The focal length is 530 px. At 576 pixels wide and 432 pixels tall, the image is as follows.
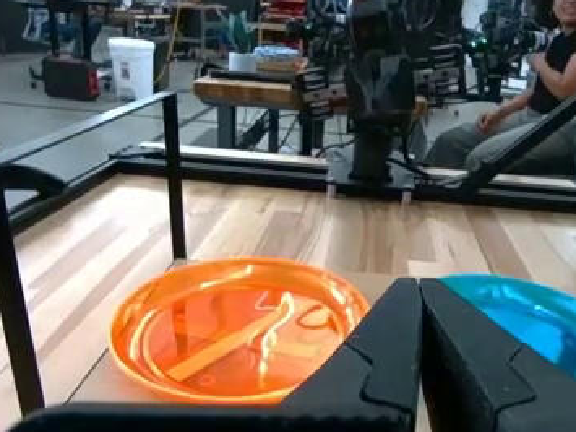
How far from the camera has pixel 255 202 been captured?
72.3 centimetres

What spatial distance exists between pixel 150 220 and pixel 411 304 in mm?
591

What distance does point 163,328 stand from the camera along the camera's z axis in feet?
1.142

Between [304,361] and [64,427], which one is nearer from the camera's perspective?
[64,427]

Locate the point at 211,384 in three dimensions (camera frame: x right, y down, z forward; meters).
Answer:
(-0.041, 0.093, 0.302)

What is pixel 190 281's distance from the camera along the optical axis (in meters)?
0.390

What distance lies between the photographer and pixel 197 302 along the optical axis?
379mm

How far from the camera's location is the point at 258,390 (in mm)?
297

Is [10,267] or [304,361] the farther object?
[304,361]

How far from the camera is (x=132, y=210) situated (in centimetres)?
67.6

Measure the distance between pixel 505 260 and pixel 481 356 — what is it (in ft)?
1.806

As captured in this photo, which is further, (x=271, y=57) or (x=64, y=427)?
(x=271, y=57)

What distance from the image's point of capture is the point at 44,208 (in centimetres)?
64.8

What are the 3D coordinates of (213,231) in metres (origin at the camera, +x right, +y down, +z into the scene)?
(-0.082, 0.018, 0.625)

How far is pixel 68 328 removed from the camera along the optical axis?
43.9cm

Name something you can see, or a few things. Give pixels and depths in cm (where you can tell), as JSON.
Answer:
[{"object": "orange plates", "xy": [239, 327], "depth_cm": 35.5}, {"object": "seated person", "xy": [565, 26]}, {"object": "blue plates", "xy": [552, 332], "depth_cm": 34.5}]

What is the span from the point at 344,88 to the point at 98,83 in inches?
192.03

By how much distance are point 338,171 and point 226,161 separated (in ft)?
0.581
